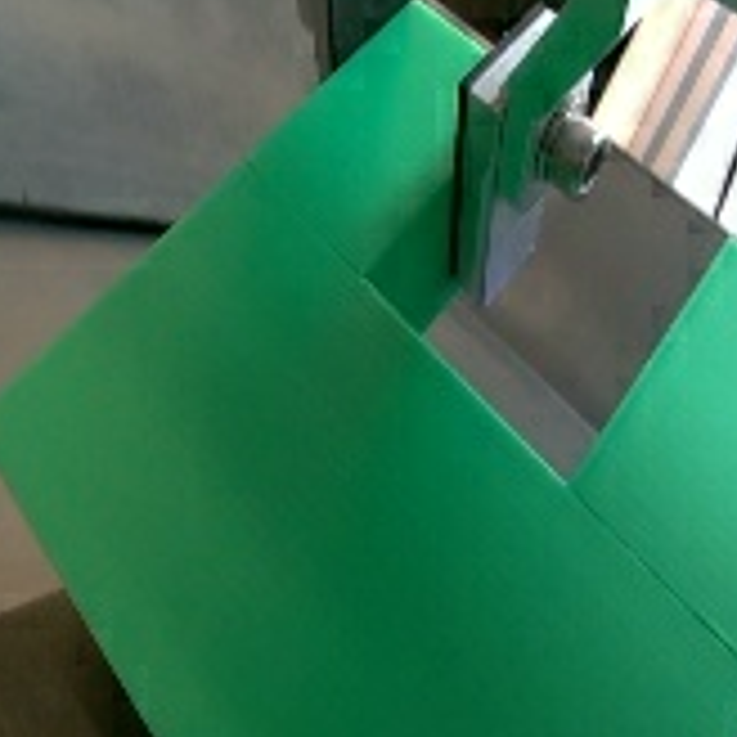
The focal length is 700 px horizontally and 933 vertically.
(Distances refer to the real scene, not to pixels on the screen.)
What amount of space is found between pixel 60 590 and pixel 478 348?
39.2cm

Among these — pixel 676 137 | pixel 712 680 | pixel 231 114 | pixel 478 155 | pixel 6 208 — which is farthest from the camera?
pixel 676 137

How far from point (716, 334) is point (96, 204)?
28.1 cm

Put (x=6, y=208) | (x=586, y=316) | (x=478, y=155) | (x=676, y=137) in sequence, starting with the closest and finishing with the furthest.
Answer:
(x=478, y=155), (x=6, y=208), (x=586, y=316), (x=676, y=137)

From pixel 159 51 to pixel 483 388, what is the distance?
0.249 m

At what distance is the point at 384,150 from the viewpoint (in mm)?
125

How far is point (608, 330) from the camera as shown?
1.765ft

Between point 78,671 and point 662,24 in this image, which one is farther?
point 662,24

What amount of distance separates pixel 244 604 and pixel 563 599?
4.2cm

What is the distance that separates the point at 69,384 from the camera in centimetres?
10.9

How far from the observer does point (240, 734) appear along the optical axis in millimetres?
89

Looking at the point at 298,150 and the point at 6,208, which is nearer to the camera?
the point at 298,150

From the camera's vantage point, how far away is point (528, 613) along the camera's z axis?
9.2 cm

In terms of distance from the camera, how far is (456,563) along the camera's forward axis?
0.095 meters

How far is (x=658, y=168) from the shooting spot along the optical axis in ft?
1.984

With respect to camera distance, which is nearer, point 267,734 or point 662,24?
point 267,734

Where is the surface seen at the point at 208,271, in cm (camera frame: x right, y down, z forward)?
(-2.6, -1.2, 11.6)

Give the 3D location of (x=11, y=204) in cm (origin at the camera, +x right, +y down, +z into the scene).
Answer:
(-14.4, -5.0, 28.4)

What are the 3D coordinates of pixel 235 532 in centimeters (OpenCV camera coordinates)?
(-1.8, 1.7, 9.9)

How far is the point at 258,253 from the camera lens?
0.383 ft

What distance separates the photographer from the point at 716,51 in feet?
1.972

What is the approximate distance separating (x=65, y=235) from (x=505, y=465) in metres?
0.261

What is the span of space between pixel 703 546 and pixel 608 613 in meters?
0.015
